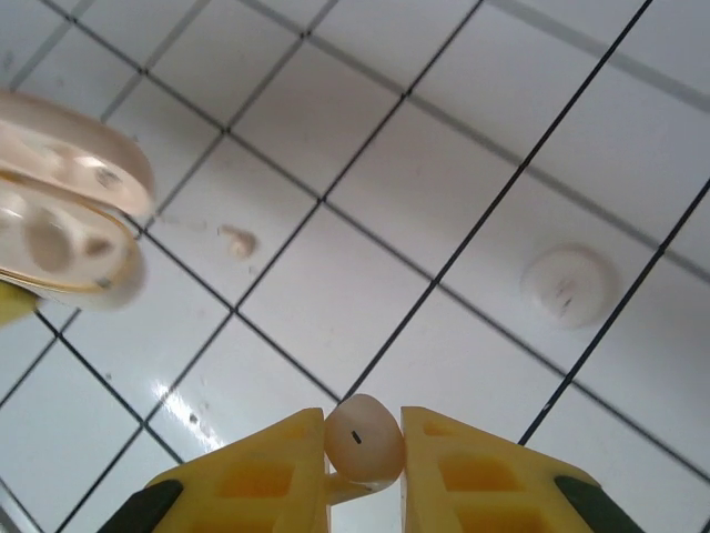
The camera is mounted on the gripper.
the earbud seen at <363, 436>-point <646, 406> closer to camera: earbud seen at <363, 436>
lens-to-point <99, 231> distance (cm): 10.8
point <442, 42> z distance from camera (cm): 32.5
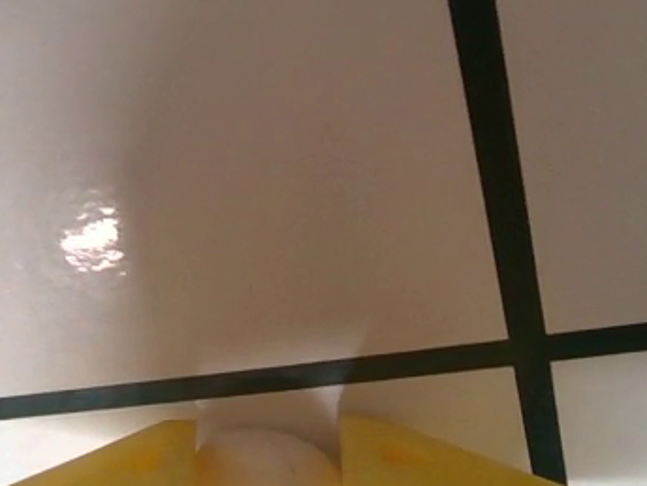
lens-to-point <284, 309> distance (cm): 8.5
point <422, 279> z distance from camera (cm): 8.1
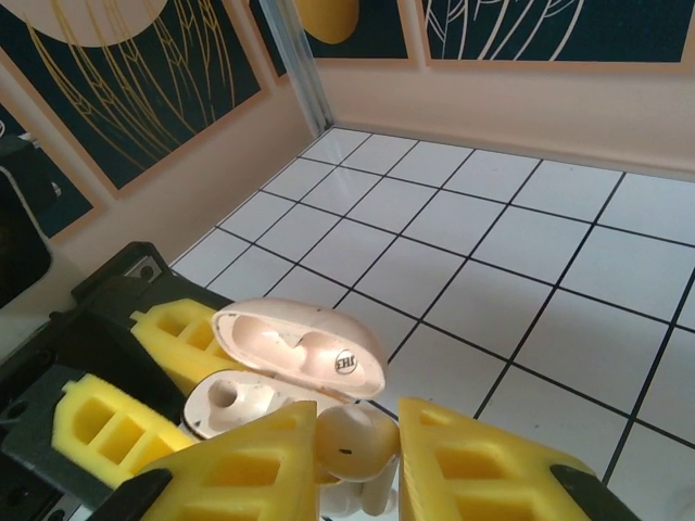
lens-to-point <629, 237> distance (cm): 44.6
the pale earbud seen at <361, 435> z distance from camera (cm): 8.3
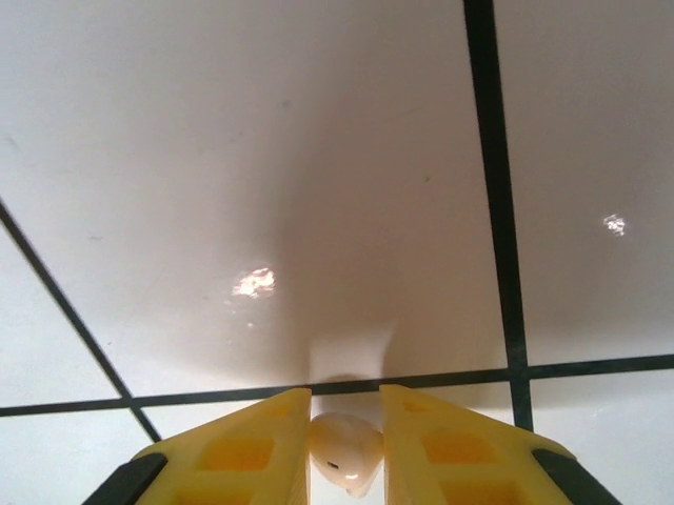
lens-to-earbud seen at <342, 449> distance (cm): 9.5
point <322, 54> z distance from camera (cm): 6.3
